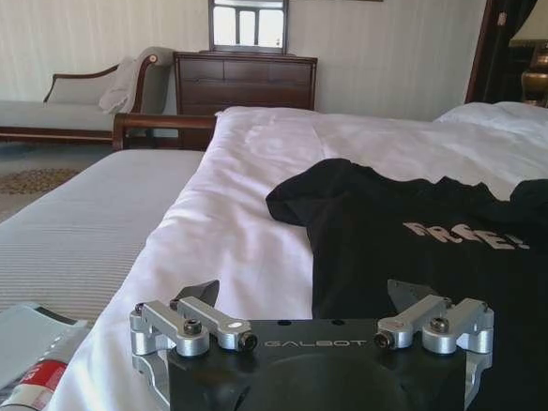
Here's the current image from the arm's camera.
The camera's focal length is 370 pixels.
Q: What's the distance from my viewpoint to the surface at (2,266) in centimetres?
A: 71
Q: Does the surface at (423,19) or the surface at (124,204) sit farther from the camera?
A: surface at (423,19)
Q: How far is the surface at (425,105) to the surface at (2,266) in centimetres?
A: 369
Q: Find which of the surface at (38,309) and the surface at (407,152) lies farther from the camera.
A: surface at (407,152)
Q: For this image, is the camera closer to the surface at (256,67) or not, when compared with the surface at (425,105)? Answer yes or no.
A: yes
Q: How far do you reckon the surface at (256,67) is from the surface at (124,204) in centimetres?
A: 226
